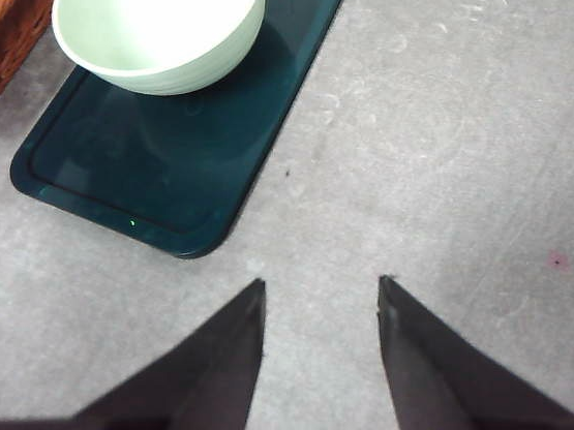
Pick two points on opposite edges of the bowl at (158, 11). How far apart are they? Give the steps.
True size ≈ 12.7 cm
Opposite edges: (52, 14), (263, 14)
Size in the image = 263 - 52 = 211 px
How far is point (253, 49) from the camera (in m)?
0.329
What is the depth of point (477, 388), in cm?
7.4
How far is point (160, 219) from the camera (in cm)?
28.5
